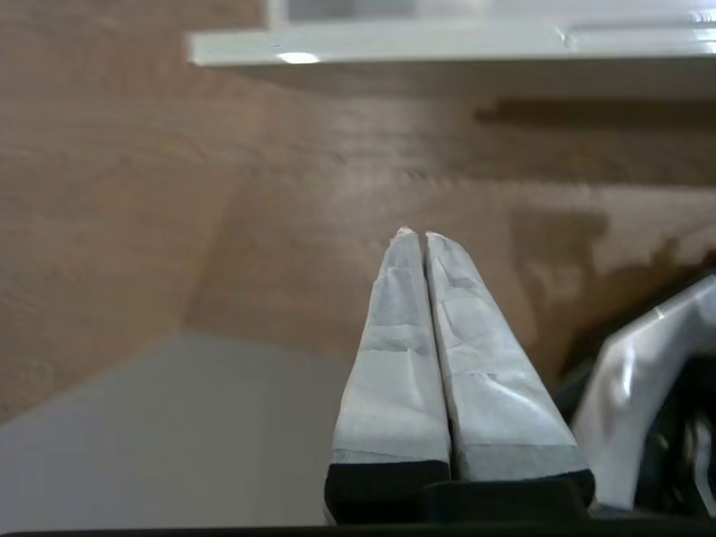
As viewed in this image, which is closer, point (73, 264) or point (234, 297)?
point (234, 297)

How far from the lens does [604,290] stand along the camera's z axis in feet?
2.722

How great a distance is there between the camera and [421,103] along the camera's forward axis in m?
0.857

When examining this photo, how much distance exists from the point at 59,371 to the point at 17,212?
1.351 feet

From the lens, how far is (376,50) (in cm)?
28.1

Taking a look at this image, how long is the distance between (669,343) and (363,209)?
21.77 inches

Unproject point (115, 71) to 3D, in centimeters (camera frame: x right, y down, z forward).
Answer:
(-50.8, -41.1, 103.3)

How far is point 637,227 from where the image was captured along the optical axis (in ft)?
2.604

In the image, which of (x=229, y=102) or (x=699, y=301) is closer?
(x=699, y=301)

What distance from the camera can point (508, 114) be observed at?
2.683 feet

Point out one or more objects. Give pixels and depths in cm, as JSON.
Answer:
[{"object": "brown wood-grain floor", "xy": [86, 186], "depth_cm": 112.1}]

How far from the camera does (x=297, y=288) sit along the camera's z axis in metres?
1.009

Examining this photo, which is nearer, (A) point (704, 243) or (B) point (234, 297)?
(A) point (704, 243)

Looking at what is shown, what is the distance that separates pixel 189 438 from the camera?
27.21 inches

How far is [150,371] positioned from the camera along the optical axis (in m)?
0.900

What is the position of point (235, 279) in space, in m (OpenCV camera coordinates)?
(-0.263, 0.024, 1.049)

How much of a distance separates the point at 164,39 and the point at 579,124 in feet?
2.648

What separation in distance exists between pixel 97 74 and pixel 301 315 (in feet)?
2.209
